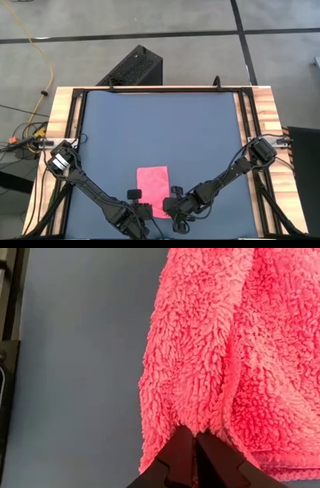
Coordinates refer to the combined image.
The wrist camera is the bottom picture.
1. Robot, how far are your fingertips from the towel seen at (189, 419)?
0.6 inches
